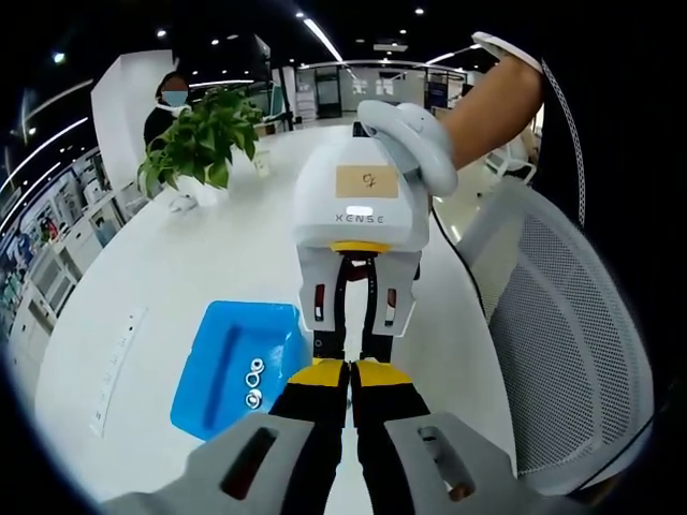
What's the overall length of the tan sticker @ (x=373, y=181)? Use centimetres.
That's around 2.6 centimetres.
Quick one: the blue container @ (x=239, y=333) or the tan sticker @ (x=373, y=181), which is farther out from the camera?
That's the blue container.
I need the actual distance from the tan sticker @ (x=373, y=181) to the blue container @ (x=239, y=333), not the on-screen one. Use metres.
~0.271 metres
